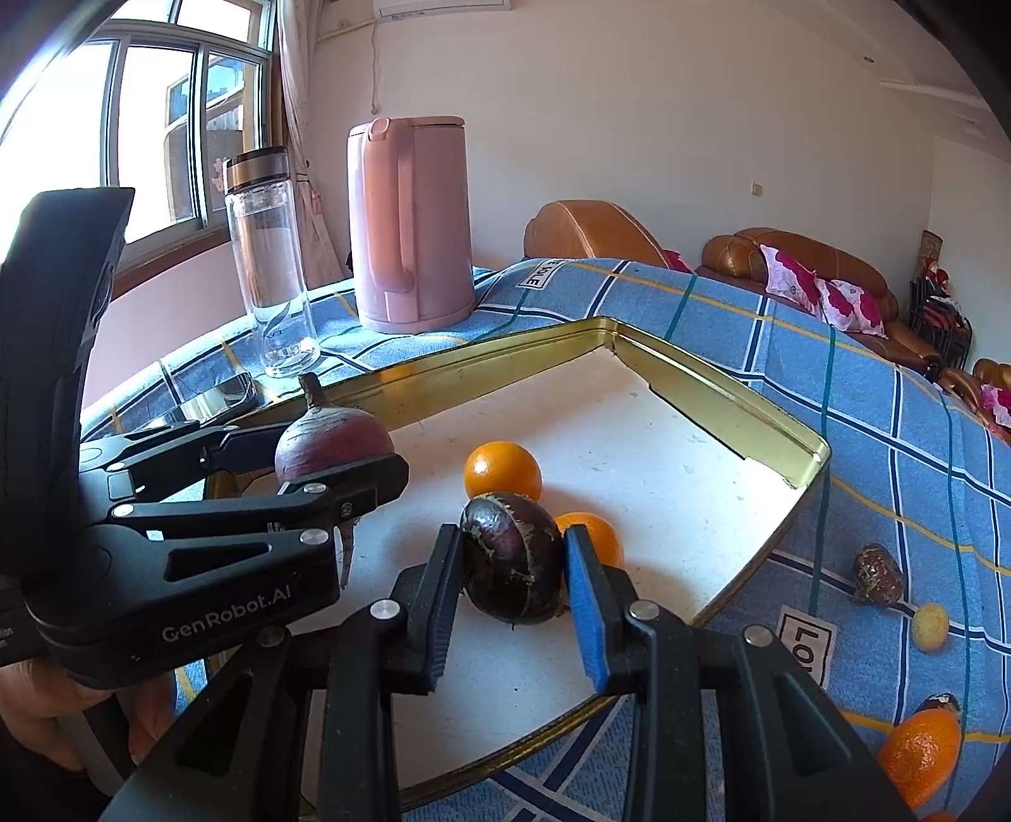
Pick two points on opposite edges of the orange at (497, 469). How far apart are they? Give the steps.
True size ≈ 3.4 cm
Endpoints: (464, 468), (540, 472)
Apparent size = √((540 - 464)² + (472 - 468)²) = 76 px
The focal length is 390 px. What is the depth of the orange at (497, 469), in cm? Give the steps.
Distance from the camera = focal length · true size / apparent size = 390 · 3.4 / 76 = 17.4 cm
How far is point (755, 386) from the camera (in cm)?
26.0
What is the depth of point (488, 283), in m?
0.46
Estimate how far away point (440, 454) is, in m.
0.22
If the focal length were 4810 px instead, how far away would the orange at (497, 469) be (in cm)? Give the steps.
Distance from the camera = focal length · true size / apparent size = 4810 · 3.4 / 76 = 215.2 cm
